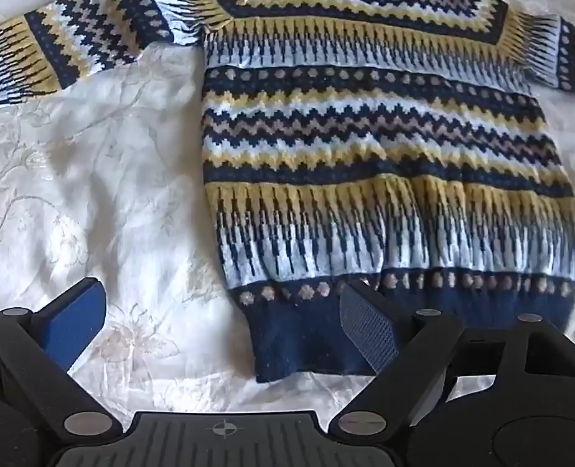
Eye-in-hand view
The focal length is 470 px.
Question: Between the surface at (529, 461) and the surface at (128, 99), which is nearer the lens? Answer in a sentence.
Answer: Of the surface at (128, 99) and the surface at (529, 461), the lower depth value goes to the surface at (529, 461).

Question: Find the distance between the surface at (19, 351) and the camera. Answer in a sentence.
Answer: Along the camera's viewing axis, the surface at (19, 351) is 76 mm out.

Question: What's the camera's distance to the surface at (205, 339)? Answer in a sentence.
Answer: Looking through the camera, the surface at (205, 339) is about 348 mm away.

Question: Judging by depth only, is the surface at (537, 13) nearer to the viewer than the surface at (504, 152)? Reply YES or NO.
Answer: NO

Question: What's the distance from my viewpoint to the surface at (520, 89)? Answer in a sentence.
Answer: The camera's distance to the surface at (520, 89) comes out to 493 mm.

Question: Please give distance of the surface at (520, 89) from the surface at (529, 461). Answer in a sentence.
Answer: The distance of the surface at (520, 89) from the surface at (529, 461) is about 542 mm.

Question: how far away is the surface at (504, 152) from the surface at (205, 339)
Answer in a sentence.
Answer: A string stretched from the surface at (205, 339) to the surface at (504, 152) would measure 353 mm.

